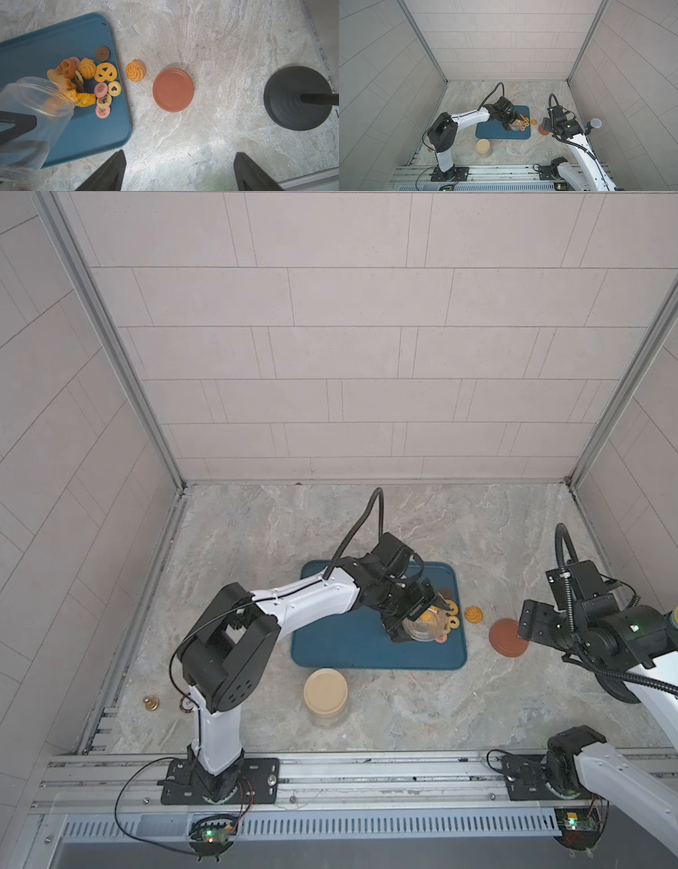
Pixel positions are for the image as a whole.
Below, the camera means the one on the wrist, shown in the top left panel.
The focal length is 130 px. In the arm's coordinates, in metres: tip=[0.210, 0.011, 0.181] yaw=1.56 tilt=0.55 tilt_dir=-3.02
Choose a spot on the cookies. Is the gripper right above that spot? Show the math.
Cookies: pixel (96, 79)
Where the gripper would land: (186, 117)
Offset right in the image ≈ -0.187 m
Offset up in the image ≈ 0.074 m
Image right, in the arm's axes = (cos(yaw), sin(yaw)) = (cos(1.56), sin(1.56)) = (0.011, 1.000)
Image up, in the arm's axes = (-sin(yaw), cos(yaw)) = (-1.000, 0.011)
Move = offset right * image right + offset up * image up = -0.187 * (0.011, 1.000) + 0.074 * (-1.000, 0.011) = (-0.076, -0.186) m
Target = tip + move = (0.210, 0.011) + (-0.076, -0.186) = (0.134, -0.175) m
Length of the move = sqrt((-0.076)^2 + (-0.186)^2) = 0.201 m
Lined up (within 0.02 m)? 0.201 >= 0.02, so no
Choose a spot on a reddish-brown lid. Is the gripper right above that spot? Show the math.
Reddish-brown lid: pixel (173, 89)
Where the gripper would land: (186, 117)
Offset right in the image ≈ -0.026 m
Offset up in the image ≈ 0.053 m
Image right, in the arm's axes = (cos(yaw), sin(yaw)) = (cos(1.56), sin(1.56)) = (0.011, 1.000)
Image up, in the arm's axes = (-sin(yaw), cos(yaw)) = (-1.000, 0.011)
Move = offset right * image right + offset up * image up = -0.026 * (0.011, 1.000) + 0.053 * (-1.000, 0.011) = (-0.053, -0.025) m
Target = tip + move = (0.210, 0.011) + (-0.053, -0.025) = (0.157, -0.014) m
Length of the move = sqrt((-0.053)^2 + (-0.025)^2) = 0.059 m
Lined up (within 0.02 m)? 0.059 >= 0.02, so no
